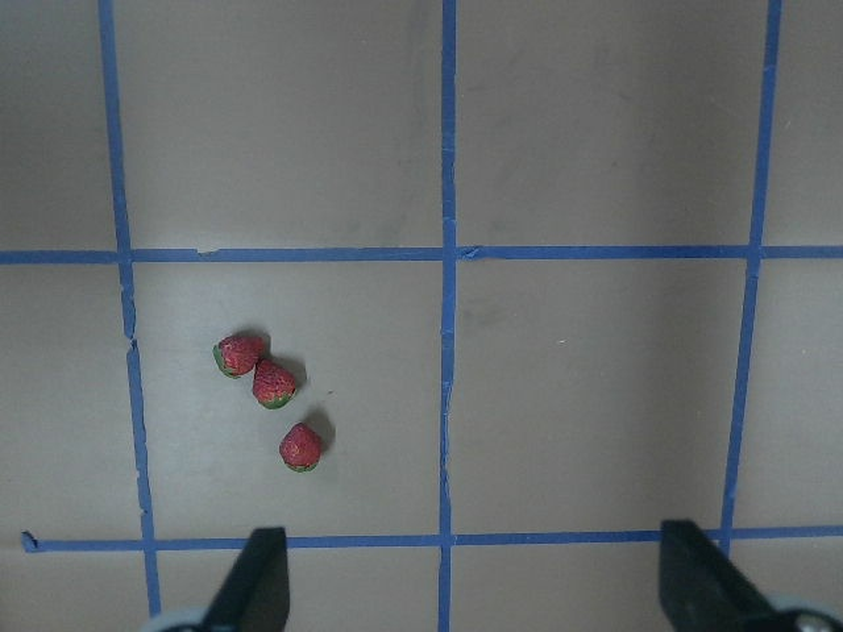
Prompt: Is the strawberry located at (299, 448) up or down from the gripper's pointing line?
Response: Down.

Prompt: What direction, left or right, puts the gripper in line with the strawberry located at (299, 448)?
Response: Left.

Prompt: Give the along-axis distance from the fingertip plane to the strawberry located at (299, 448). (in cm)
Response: Around 29.3 centimeters.

